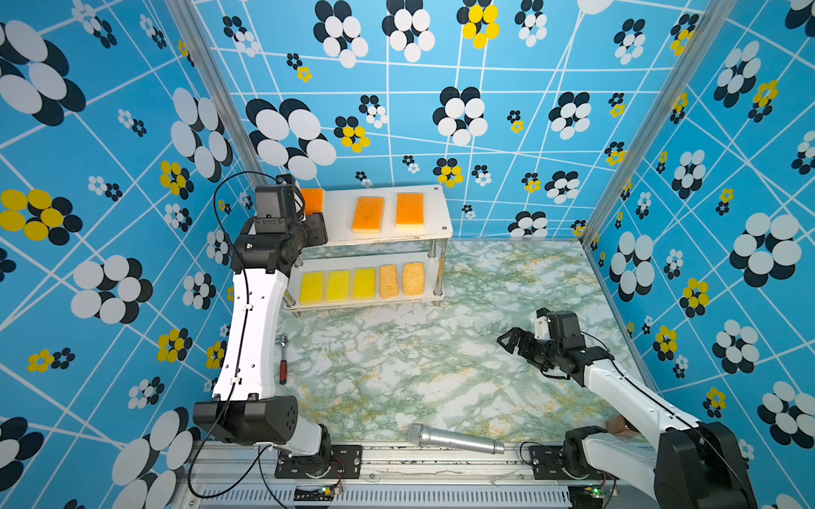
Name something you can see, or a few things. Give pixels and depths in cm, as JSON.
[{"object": "red handled wrench", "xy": [283, 363], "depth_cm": 90.5}]
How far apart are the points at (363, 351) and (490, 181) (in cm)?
70.4
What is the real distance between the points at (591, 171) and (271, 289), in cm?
104.7
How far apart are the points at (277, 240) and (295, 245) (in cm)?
4.8
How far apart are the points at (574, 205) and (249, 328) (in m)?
1.13
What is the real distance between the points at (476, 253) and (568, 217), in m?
0.37
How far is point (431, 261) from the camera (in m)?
1.07
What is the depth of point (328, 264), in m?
1.07
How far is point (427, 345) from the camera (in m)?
0.95
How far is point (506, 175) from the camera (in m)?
1.06
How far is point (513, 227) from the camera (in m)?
1.24
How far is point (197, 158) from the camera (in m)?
0.77
